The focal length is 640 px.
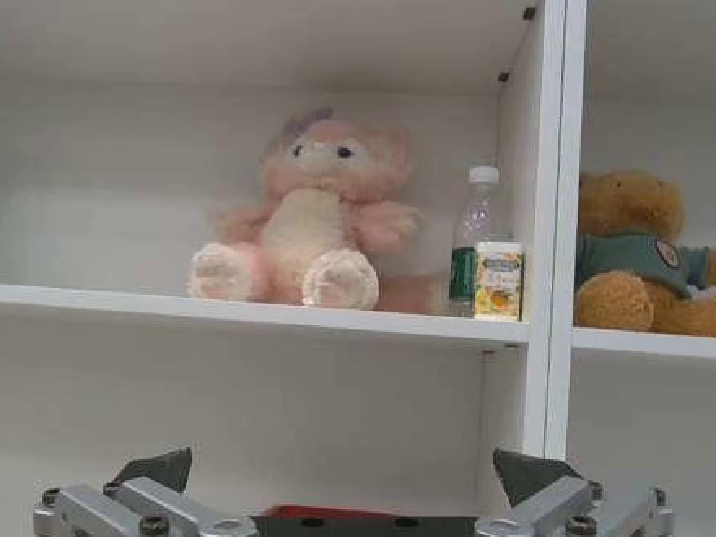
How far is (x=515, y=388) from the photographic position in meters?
0.62

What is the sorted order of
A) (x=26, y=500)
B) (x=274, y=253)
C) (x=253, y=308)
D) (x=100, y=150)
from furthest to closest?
(x=100, y=150), (x=26, y=500), (x=274, y=253), (x=253, y=308)

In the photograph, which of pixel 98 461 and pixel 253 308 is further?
pixel 98 461

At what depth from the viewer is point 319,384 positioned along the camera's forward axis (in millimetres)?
813

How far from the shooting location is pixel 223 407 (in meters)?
0.81

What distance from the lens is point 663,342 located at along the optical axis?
1.901 ft

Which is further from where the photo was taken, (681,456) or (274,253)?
(681,456)

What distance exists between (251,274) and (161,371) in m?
0.26

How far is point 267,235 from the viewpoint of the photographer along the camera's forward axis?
725mm

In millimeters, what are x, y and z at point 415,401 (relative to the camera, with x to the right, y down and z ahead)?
(72, 170, 808)

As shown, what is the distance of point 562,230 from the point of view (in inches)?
23.60

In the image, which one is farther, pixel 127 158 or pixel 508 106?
pixel 127 158

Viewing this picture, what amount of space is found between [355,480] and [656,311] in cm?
40.1

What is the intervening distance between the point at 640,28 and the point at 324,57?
0.35m

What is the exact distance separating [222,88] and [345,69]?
0.594ft

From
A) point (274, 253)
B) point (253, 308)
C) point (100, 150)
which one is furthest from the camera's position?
point (100, 150)

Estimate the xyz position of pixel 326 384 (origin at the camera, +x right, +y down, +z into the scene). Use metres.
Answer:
(-0.042, 0.151, 0.813)

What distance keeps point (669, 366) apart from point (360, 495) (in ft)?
1.36

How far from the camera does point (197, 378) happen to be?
0.82m

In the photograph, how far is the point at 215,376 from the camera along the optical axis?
81.7 centimetres

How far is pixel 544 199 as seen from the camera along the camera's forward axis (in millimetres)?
605

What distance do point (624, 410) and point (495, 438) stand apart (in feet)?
0.68

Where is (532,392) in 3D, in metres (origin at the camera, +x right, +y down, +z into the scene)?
(0.155, 0.112, 0.575)
